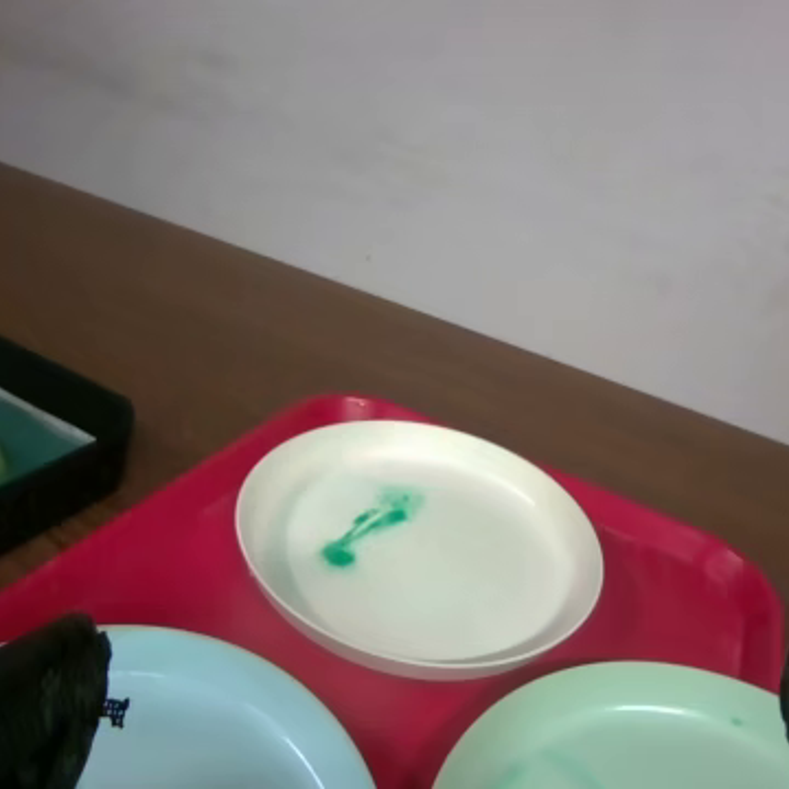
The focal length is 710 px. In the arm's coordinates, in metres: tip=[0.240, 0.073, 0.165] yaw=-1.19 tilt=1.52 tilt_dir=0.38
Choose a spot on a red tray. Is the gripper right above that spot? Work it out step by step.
Red tray: pixel (689, 610)
Going straight down, the gripper lands: below the image
Error right in the image ≈ 0.169 m
Error up in the image ≈ 0.217 m
Image right, in the arm's axes = (cos(yaw), sin(yaw)) = (cos(-1.19), sin(-1.19)) = (0.372, -0.928)
Image up, in the arm's axes = (-sin(yaw), cos(yaw)) = (0.928, 0.372)
Move = error right × image right + error up × image up = 0.169 × (0.372, -0.928) + 0.217 × (0.928, 0.372) = (0.264, -0.076) m
New position = tip + move = (0.240, 0.073) + (0.264, -0.076) = (0.504, -0.003) m
Length of the move = √(0.264² + (-0.076)²) = 0.275 m
Lined up (within 0.02 m)? 0.275 ≥ 0.02, so no
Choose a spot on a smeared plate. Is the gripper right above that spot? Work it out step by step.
Smeared plate: pixel (419, 544)
Going straight down, the gripper lands: below the image
Error right in the image ≈ 0.021 m
Error up in the image ≈ 0.232 m
Image right, in the arm's axes = (cos(yaw), sin(yaw)) = (cos(-1.19), sin(-1.19)) = (0.372, -0.928)
Image up, in the arm's axes = (-sin(yaw), cos(yaw)) = (0.928, 0.372)
Move = error right × image right + error up × image up = 0.021 × (0.372, -0.928) + 0.232 × (0.928, 0.372) = (0.223, 0.067) m
New position = tip + move = (0.240, 0.073) + (0.223, 0.067) = (0.463, 0.140) m
Length of the move = √(0.223² + 0.067²) = 0.233 m
Lined up (within 0.02 m)? 0.233 ≥ 0.02, so no
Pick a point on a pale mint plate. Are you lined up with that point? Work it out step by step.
Pale mint plate: pixel (614, 724)
Going straight down, the gripper lands: below the image
Error right in the image ≈ 0.106 m
Error up in the image ≈ 0.131 m
Image right, in the arm's axes = (cos(yaw), sin(yaw)) = (cos(-1.19), sin(-1.19)) = (0.372, -0.928)
Image up, in the arm's axes = (-sin(yaw), cos(yaw)) = (0.928, 0.372)
Move = error right × image right + error up × image up = 0.106 × (0.372, -0.928) + 0.131 × (0.928, 0.372) = (0.161, -0.050) m
New position = tip + move = (0.240, 0.073) + (0.161, -0.050) = (0.401, 0.023) m
Length of the move = √(0.161² + (-0.050)²) = 0.169 m
Lined up (within 0.02 m)? 0.169 ≥ 0.02, so no
